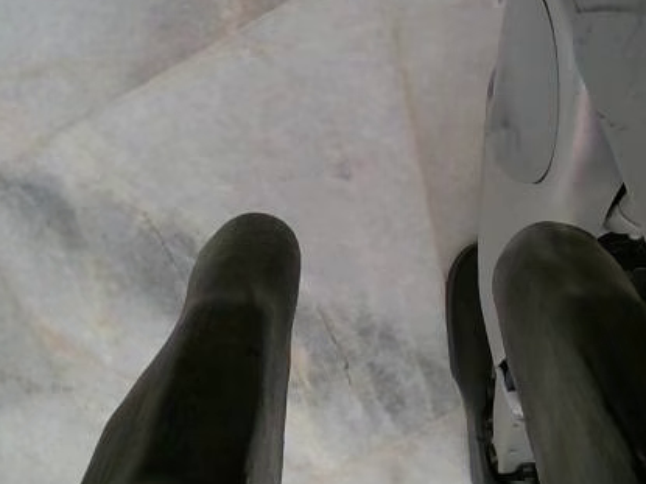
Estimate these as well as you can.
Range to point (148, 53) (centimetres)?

49.8 centimetres

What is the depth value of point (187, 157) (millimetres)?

502 millimetres

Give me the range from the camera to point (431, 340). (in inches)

19.5 inches

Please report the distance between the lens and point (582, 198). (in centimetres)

19.2 centimetres

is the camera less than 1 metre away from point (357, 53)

yep

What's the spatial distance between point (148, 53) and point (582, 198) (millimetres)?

398 millimetres

